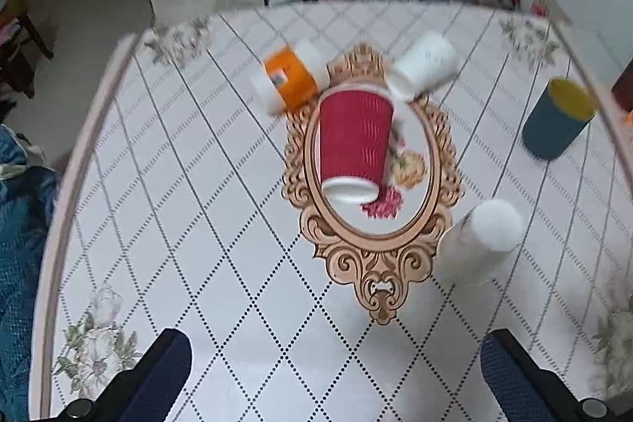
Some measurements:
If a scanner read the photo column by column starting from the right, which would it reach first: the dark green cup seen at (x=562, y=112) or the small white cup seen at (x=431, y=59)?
the dark green cup
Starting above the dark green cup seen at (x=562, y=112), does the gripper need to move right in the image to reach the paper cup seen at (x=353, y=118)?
no
